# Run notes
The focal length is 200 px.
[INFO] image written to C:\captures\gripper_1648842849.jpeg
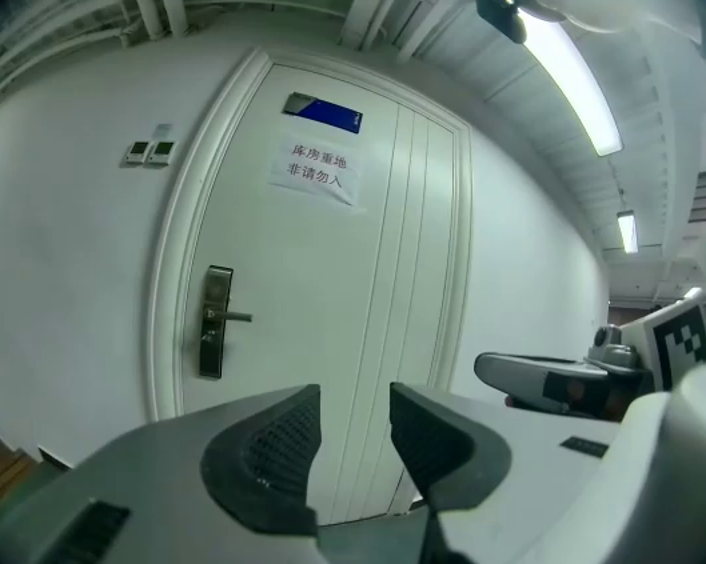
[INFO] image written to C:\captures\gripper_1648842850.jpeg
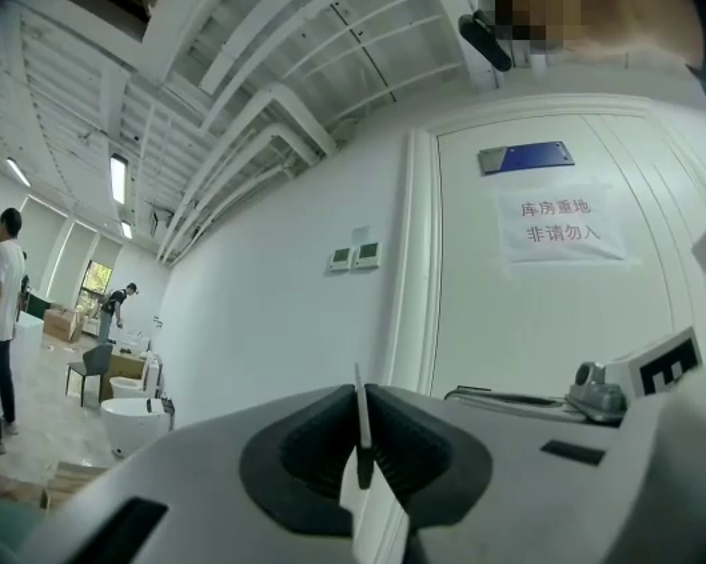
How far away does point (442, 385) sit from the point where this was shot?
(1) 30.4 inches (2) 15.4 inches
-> 2
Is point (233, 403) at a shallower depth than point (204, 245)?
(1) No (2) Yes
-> 2
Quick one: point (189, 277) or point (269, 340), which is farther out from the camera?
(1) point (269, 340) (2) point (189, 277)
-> 2
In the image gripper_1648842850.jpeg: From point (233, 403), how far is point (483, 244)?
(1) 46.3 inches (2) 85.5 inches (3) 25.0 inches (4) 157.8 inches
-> 1
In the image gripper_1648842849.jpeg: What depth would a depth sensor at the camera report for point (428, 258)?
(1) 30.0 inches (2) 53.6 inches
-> 1
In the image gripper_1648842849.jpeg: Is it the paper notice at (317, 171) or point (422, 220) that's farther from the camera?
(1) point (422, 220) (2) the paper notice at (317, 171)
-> 1
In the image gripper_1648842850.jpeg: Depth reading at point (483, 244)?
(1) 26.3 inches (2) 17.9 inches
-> 2
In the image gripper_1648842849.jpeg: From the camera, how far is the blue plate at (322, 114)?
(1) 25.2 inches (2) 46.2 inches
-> 1
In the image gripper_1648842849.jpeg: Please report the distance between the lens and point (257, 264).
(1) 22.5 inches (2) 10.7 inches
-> 1
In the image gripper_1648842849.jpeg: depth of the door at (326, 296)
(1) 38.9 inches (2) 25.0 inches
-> 2
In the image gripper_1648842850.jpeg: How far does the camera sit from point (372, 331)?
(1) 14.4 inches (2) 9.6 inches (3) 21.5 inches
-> 3
